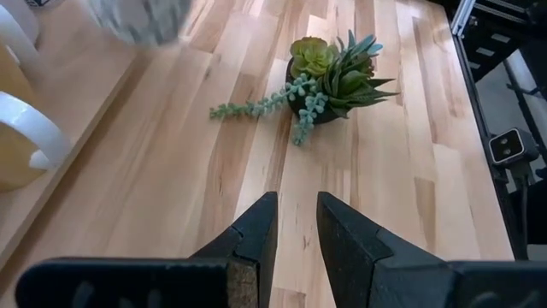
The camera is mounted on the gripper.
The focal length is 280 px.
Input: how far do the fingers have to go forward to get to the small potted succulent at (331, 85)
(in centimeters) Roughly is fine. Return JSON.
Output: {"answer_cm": 23}
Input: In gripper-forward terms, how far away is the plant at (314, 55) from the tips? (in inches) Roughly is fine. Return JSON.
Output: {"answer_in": 10}
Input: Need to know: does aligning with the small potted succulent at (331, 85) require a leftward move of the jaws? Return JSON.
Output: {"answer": false}
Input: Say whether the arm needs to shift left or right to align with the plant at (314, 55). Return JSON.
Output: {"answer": "right"}
